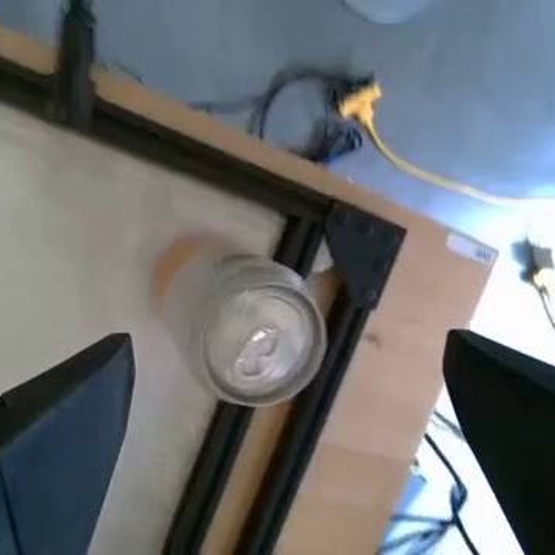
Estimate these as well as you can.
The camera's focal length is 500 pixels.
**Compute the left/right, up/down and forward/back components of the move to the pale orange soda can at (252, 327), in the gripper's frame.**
1.0 centimeters left, 3.5 centimeters down, 8.9 centimeters forward

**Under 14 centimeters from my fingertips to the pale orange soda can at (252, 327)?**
yes

